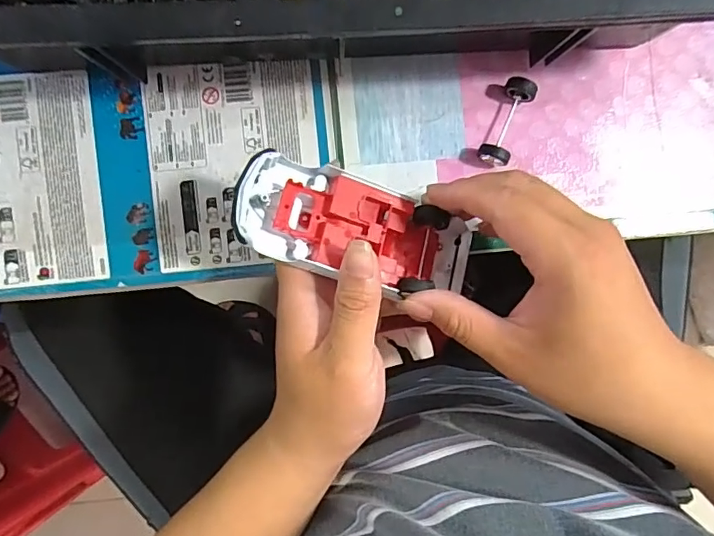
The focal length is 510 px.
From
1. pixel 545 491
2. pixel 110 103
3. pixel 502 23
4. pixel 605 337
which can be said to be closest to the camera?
pixel 605 337

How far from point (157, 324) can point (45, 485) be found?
2.142ft

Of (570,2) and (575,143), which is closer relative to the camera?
(570,2)

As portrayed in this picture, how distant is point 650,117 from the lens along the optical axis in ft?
1.09

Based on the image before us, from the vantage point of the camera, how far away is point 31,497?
2.871 feet

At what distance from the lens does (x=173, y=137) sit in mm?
326

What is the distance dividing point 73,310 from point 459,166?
1.173 ft

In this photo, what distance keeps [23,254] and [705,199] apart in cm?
44.6

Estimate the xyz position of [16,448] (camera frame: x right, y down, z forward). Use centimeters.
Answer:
(-58.2, 30.9, 86.3)

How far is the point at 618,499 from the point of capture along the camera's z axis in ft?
0.84

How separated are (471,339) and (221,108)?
0.21 metres

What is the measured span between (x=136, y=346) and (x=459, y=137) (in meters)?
0.34

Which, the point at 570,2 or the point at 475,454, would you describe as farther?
the point at 475,454

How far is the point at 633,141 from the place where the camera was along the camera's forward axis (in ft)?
1.09

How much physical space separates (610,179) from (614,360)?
0.537 ft

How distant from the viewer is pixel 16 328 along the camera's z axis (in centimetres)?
47.3

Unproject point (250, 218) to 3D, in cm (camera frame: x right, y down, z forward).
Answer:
(-5.4, -2.5, 25.7)

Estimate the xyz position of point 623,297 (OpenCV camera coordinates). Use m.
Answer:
(0.115, 0.013, 0.218)

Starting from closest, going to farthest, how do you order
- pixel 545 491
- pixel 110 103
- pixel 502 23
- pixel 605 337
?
pixel 605 337 → pixel 502 23 → pixel 545 491 → pixel 110 103

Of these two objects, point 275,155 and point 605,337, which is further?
point 275,155

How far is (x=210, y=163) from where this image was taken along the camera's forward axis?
326mm

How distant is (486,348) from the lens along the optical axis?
244 mm

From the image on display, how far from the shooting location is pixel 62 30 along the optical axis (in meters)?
0.23
